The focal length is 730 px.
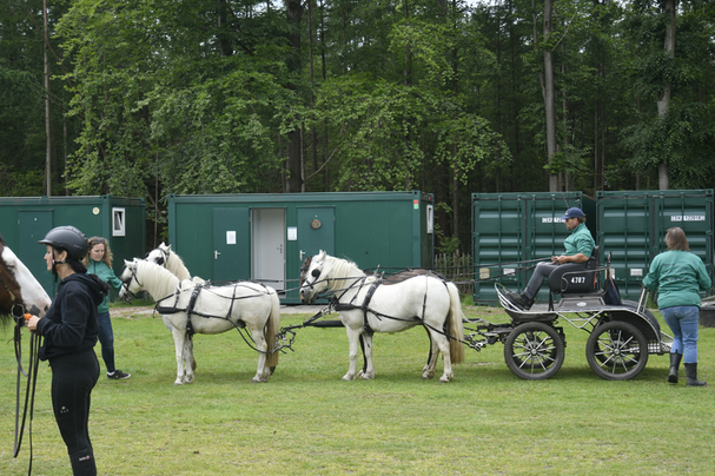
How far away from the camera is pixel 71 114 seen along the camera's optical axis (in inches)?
896

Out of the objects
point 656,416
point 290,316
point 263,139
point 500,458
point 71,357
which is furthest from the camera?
point 263,139

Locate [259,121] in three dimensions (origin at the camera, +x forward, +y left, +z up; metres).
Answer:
(21.23, 2.82, 3.35)

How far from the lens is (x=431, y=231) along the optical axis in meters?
17.9

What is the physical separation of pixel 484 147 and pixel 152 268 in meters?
16.5

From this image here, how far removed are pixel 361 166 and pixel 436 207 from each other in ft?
27.0

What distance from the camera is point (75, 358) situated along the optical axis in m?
4.32

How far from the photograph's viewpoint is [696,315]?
8.38m

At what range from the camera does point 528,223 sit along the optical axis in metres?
17.3

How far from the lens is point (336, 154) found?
26.8m

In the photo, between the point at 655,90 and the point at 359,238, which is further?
the point at 655,90

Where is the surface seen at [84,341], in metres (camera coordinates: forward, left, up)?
(4.36, 1.62, -0.61)

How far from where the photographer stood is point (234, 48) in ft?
78.2

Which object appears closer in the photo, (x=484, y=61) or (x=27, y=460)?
(x=27, y=460)

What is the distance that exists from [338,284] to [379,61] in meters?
21.5

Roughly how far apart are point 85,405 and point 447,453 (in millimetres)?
2819

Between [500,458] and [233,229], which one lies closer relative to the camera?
[500,458]

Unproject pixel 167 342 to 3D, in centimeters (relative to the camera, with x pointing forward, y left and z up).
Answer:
(1283, 331, -182)

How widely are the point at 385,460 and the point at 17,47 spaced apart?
30006mm

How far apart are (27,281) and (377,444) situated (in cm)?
304

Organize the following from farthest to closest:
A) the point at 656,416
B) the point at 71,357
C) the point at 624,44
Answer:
1. the point at 624,44
2. the point at 656,416
3. the point at 71,357

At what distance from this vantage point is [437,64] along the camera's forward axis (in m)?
23.6

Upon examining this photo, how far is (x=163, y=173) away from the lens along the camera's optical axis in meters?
23.5
